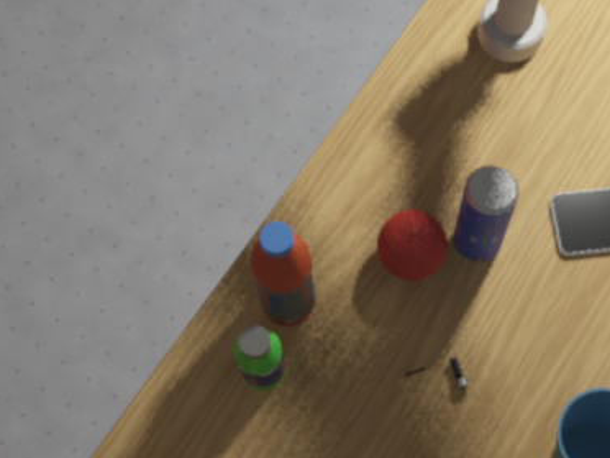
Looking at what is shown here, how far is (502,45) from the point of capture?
120.2 cm

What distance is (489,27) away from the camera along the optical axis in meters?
1.209

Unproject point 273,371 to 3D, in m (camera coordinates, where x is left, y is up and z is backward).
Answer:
(0.031, -0.139, -1.045)

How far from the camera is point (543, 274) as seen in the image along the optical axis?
113.0cm

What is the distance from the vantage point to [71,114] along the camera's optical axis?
1.931m

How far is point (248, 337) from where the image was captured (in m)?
1.010

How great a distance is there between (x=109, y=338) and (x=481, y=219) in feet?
2.967

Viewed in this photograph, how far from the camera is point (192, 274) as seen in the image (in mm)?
1805

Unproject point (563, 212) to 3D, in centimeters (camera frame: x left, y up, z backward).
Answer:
(-28.0, 1.8, -114.7)

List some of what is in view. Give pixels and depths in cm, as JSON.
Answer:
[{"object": "bottle", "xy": [259, 358], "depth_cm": 101.4}, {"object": "cup", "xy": [604, 437], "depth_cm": 105.6}]

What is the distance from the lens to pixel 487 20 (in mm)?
1212

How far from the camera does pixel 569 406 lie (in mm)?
985
